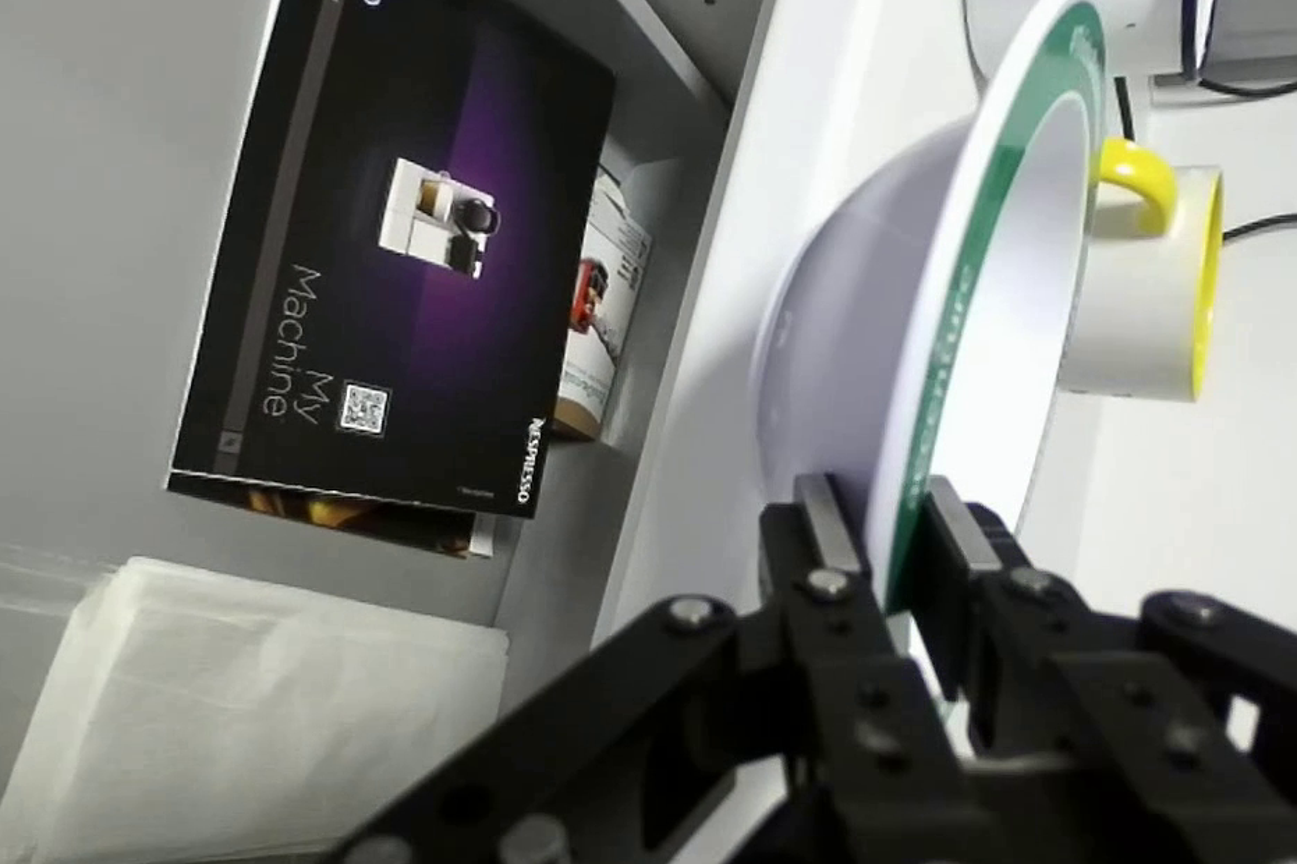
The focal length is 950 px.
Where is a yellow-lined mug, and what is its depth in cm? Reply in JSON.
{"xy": [1143, 317], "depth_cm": 30.6}
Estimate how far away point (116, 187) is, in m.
0.30
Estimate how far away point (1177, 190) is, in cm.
30.4
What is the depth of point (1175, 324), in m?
0.30
